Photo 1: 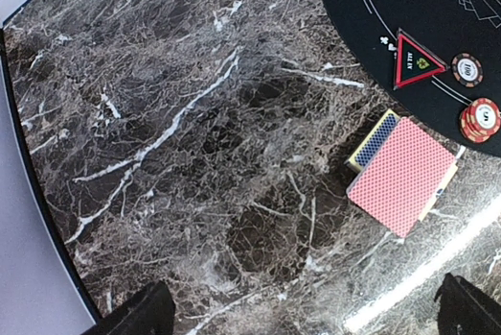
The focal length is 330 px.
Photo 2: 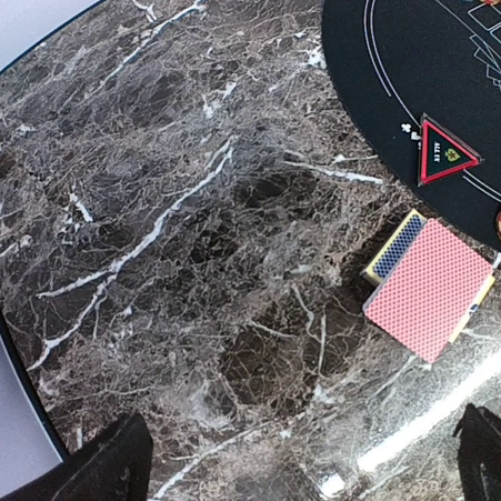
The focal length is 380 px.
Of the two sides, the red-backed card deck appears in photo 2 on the right.
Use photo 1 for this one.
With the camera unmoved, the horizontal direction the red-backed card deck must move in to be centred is left.
